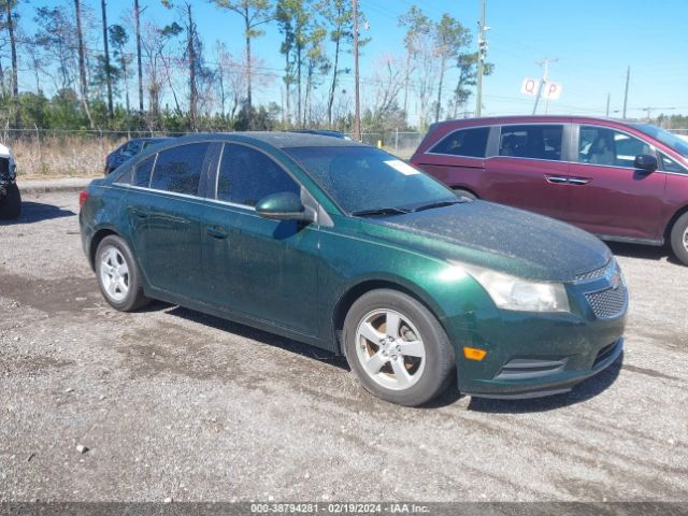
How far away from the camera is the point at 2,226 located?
386 inches

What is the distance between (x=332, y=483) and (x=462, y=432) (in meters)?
0.85

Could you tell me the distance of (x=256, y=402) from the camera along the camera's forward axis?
3.61 m

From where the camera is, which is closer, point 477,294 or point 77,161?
point 477,294

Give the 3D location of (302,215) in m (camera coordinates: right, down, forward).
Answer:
(-0.27, -0.28, 3.83)

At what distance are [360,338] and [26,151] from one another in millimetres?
24311

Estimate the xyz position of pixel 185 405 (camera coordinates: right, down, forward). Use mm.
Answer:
(-956, 891, 3559)

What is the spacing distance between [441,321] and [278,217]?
1259 mm

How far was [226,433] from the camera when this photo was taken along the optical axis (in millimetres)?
3240

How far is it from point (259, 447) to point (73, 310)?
316 cm

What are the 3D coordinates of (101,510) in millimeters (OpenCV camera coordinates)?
(-1067, 1110, 2600)

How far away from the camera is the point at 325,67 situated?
50.9 meters

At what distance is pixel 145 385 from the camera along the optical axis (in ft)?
12.6

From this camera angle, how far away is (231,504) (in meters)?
2.63

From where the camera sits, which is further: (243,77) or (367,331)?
(243,77)

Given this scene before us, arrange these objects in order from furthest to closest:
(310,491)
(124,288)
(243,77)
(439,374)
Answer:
(243,77), (124,288), (439,374), (310,491)

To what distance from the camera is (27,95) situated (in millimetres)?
37469

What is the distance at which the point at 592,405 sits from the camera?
357cm

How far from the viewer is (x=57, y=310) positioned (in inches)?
214

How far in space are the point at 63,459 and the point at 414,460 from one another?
178cm

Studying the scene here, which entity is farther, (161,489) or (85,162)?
(85,162)

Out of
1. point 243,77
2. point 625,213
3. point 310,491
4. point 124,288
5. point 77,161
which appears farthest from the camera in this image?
point 243,77

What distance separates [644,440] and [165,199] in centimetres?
373
